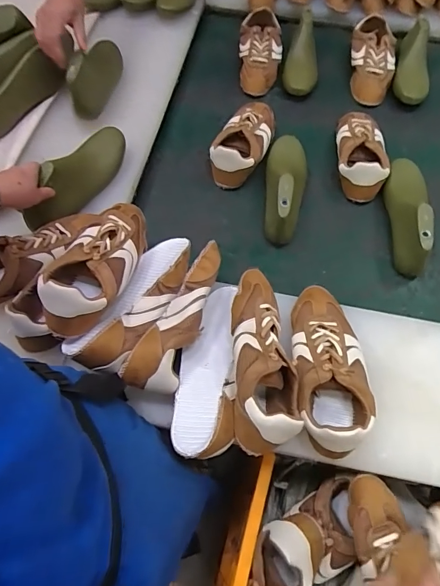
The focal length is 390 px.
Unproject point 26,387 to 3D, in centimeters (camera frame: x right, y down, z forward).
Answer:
(-12.7, 6.2, 25.8)

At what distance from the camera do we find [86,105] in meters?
0.84

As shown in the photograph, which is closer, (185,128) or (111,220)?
(111,220)

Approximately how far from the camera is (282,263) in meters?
0.75

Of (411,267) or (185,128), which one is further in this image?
(185,128)

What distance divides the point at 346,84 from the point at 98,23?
1.997 feet

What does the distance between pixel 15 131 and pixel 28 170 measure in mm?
275

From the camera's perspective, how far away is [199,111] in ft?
3.02

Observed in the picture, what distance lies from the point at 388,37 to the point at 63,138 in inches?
31.67

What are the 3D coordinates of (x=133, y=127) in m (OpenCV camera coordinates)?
(-0.188, -0.360, 0.852)

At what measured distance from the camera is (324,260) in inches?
29.55

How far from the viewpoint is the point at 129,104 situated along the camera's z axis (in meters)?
0.87

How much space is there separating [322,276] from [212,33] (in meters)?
0.76

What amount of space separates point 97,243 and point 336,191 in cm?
52.5

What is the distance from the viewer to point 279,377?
0.53 metres

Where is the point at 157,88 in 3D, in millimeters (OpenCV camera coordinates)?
(-146, -473, 909)

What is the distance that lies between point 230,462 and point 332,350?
558mm

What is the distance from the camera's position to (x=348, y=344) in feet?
1.90

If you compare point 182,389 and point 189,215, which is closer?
point 182,389

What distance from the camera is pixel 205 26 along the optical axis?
106.8 centimetres

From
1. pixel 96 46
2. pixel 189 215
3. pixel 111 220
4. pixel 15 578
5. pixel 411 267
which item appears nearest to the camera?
pixel 15 578

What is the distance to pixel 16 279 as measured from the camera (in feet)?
1.98

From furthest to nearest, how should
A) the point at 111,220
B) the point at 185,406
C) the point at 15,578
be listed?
the point at 111,220
the point at 185,406
the point at 15,578
